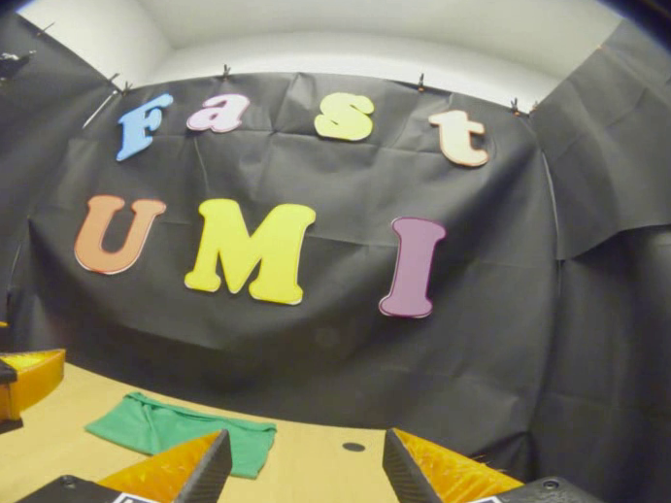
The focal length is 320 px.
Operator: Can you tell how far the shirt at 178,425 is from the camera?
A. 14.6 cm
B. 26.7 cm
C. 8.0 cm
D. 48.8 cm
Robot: D
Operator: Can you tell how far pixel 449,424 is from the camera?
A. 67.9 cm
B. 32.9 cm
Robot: A
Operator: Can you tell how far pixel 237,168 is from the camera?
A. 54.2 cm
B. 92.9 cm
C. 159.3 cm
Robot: B
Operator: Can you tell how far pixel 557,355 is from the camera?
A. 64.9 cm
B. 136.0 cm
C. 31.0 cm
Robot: A
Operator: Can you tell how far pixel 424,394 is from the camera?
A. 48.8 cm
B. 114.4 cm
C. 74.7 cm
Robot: C
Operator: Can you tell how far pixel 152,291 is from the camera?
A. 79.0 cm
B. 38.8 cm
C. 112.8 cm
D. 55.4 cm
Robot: A
